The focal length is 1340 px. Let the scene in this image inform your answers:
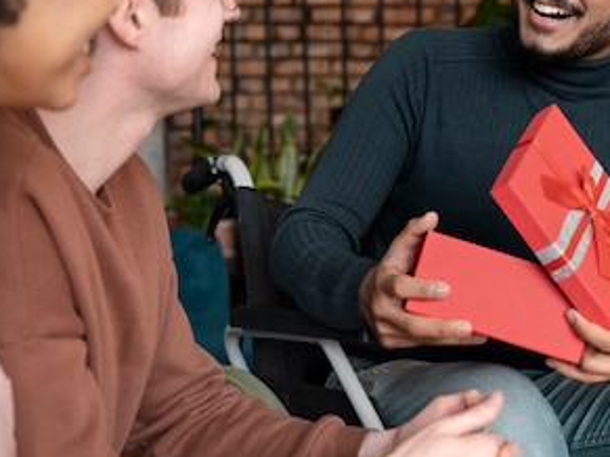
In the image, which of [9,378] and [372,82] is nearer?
[9,378]

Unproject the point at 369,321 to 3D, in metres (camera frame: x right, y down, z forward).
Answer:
(0.07, 0.10, 1.46)

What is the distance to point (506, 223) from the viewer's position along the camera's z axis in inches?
66.9

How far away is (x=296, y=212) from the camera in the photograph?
1665 millimetres

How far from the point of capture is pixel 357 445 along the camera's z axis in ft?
3.70

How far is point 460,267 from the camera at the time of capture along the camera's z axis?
4.21 ft

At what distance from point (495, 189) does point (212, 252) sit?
1500mm

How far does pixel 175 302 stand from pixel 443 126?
0.61 m

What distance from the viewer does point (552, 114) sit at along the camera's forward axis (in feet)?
4.29

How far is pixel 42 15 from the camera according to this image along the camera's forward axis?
72 centimetres

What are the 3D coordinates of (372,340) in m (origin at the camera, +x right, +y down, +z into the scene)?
(0.07, 0.12, 1.49)

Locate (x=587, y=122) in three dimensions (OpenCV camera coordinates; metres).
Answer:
(0.37, -0.14, 1.72)

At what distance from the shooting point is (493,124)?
5.64 feet

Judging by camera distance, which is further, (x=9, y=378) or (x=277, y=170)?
(x=277, y=170)

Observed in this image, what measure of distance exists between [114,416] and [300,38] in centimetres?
535

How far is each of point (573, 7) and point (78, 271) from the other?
983 mm

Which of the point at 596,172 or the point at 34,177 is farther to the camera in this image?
the point at 596,172

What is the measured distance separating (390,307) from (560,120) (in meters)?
0.25

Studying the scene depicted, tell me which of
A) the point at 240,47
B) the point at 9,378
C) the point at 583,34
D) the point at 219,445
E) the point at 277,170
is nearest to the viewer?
the point at 9,378

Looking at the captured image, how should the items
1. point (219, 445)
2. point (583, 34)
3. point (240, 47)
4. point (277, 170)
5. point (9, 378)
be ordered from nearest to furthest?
1. point (9, 378)
2. point (219, 445)
3. point (583, 34)
4. point (277, 170)
5. point (240, 47)

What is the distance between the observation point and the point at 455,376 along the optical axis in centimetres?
148

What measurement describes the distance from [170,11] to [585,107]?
2.72 feet

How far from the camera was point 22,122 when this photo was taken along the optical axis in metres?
0.95
